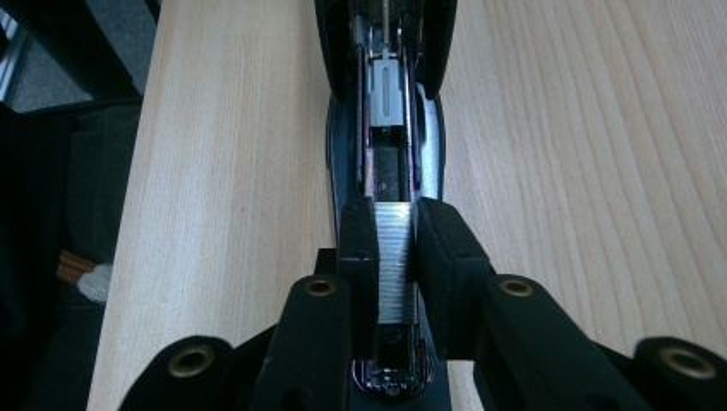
If I drew a straight line from point (566,156) to the staple strip near (395,249), how long would it be? Answer in a sentence.
Answer:
Going straight from point (566,156) to the staple strip near (395,249) covers 115 mm.
Which has the larger distance to the camera, point (180,69) or the staple strip near (395,249)? Answer in a sentence.
Answer:
Of point (180,69) and the staple strip near (395,249), the one farther from the camera is point (180,69).
How far away from the viewer does point (566,156) sit? Answer in a sentence.
Answer:
From where the picture was taken, point (566,156) is about 171 mm away.
By how much does the camera's distance to point (47,273) exceed its distance to point (227,53)? Answer in a sentence.
Answer:
The camera's distance to point (47,273) is greater than its distance to point (227,53) by 35 mm.
How far away does point (174,269) sit from the point where this was shot? Answer in a sentence.
Answer:
Seen from the camera, point (174,269) lies at a depth of 163 mm.
Does point (429,110) sit beyond the 90 mm mark from the camera? Write 1 for yes and 0 for no.
Answer:
1
